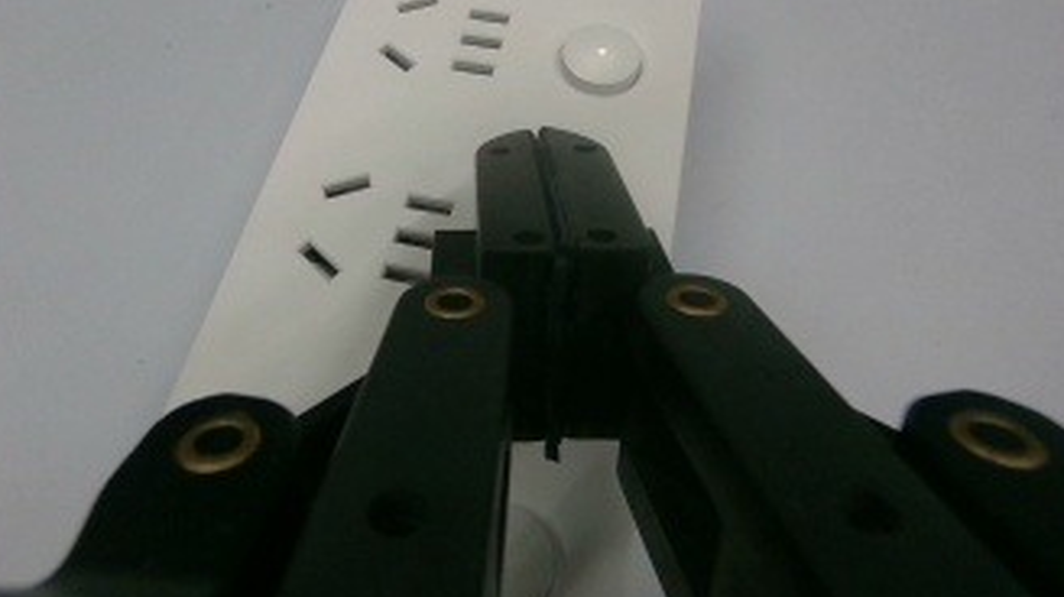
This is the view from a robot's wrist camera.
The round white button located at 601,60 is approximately 1.6 centimeters in width.
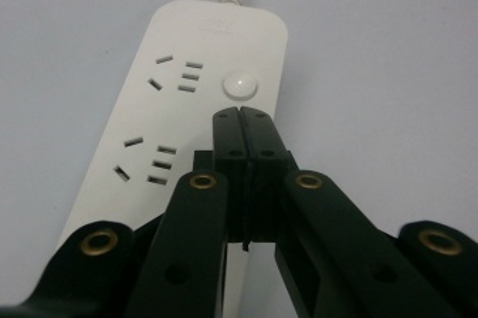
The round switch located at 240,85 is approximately 1.5 centimeters in width.
